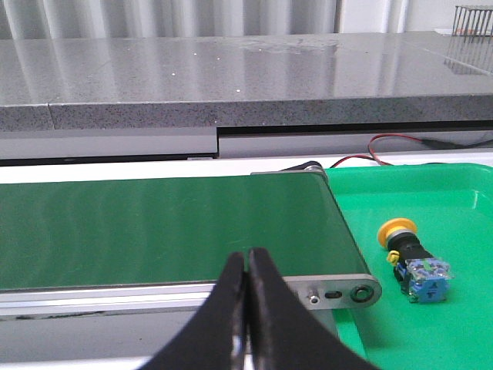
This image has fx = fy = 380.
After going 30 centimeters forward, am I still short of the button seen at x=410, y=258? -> no
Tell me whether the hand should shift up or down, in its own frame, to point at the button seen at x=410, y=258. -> down
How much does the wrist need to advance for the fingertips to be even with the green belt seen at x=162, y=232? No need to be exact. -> around 17 centimeters
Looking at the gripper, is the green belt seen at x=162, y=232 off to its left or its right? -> left
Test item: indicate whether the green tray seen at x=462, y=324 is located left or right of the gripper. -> right
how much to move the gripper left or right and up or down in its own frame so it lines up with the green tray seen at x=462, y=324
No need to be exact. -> 17 centimeters to the right, 15 centimeters down
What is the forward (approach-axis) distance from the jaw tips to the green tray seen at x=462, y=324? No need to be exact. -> around 15 centimeters
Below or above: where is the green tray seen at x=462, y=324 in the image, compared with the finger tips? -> below
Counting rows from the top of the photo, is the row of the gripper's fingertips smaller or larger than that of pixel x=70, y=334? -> smaller
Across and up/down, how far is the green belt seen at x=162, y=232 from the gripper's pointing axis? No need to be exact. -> 7 centimeters to the left, 8 centimeters down
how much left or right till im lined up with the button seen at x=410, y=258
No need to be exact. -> 14 centimeters to the right
